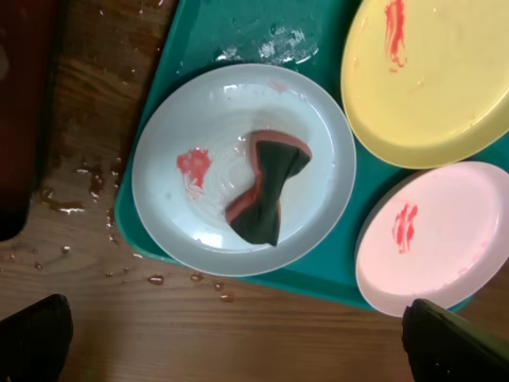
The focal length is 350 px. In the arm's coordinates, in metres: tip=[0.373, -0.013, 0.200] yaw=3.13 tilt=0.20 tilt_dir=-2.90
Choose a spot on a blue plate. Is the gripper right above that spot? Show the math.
Blue plate: at (206, 126)
Spot straight below the gripper: (189, 136)
Error right in the image ≈ 0.014 m
Error up in the image ≈ 0.007 m
Image right, in the arm's axes = (cos(yaw), sin(yaw)) = (cos(3.13), sin(3.13)) = (-1.000, 0.012)
Image up, in the arm's axes = (-sin(yaw), cos(yaw)) = (-0.012, -1.000)
Move = error right × image right + error up × image up = 0.014 × (-1.000, 0.012) + 0.007 × (-0.012, -1.000) = (-0.014, -0.007) m
New position = tip + move = (0.373, -0.013) + (-0.014, -0.007) = (0.359, -0.020) m
Length of the move = √((-0.014)² + (-0.007)²) = 0.016 m
Lined up (within 0.02 m)? 0.016 < 0.02, so yes
